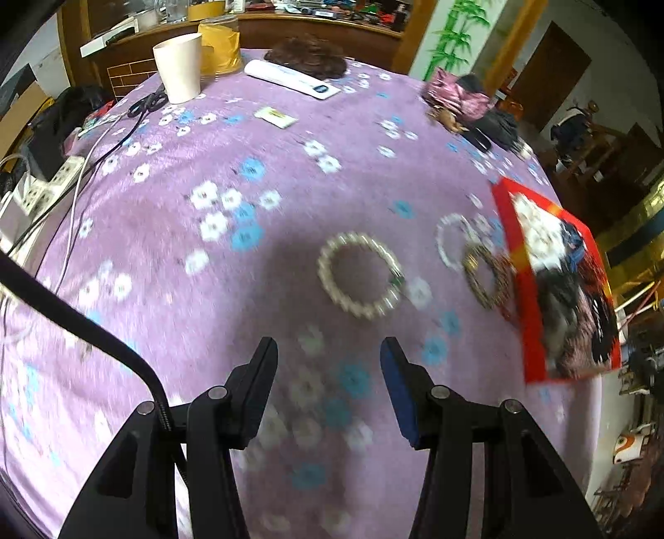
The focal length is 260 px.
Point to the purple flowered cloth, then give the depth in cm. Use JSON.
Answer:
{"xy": [174, 257], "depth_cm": 17.7}

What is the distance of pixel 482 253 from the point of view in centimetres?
23.5

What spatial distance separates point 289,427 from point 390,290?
0.420ft

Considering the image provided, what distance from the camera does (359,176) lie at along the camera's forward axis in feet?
0.810

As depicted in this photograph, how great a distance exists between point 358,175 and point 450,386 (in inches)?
8.53

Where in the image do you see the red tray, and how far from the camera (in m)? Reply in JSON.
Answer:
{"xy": [523, 290], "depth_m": 0.216}

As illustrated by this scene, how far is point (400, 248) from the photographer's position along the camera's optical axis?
0.218 meters

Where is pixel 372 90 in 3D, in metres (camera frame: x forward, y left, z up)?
(0.353, -0.074, 0.327)

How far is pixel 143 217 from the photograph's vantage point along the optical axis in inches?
7.27

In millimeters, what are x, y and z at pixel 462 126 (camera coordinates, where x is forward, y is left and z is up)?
(335, -225, 256)

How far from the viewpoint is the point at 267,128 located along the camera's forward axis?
0.256m

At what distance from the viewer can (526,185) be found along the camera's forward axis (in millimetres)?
338

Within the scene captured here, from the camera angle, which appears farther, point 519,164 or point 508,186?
point 519,164

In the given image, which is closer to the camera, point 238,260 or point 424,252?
point 238,260

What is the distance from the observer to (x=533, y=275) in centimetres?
20.2

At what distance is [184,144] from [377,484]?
0.370 meters

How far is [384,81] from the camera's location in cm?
37.5

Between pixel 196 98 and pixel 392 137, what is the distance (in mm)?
296
